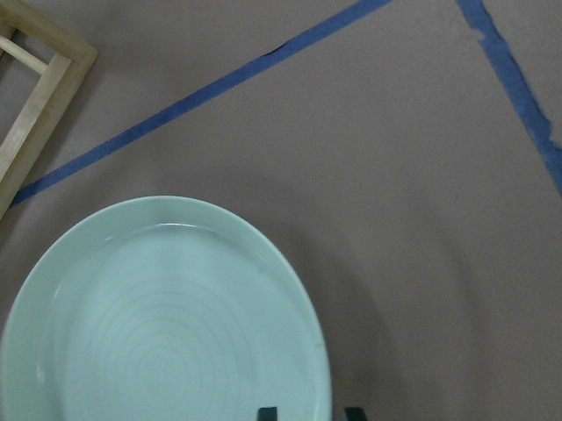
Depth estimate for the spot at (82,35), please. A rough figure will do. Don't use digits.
thirty centimetres
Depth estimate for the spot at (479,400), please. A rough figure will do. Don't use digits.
seventeen centimetres
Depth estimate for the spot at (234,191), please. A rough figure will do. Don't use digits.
twenty-three centimetres
